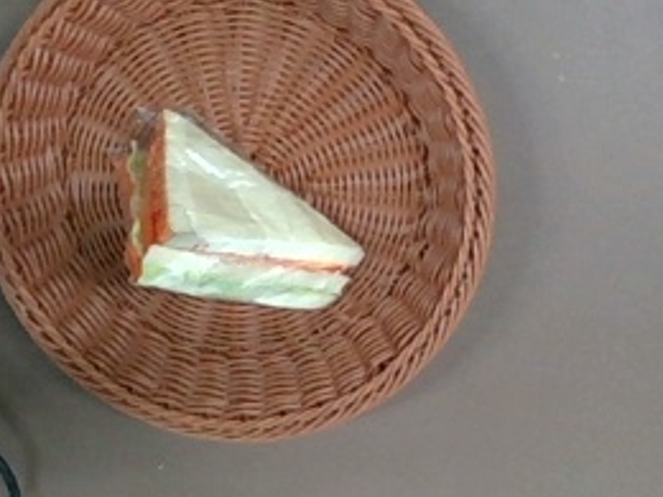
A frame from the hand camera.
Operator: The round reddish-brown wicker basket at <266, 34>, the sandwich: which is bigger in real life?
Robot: The round reddish-brown wicker basket.
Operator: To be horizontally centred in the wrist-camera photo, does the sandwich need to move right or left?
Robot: Right.
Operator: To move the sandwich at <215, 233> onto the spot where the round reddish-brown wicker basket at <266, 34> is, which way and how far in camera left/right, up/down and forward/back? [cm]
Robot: 1.7 centimeters right, 11.7 centimeters up, 7.4 centimeters forward.
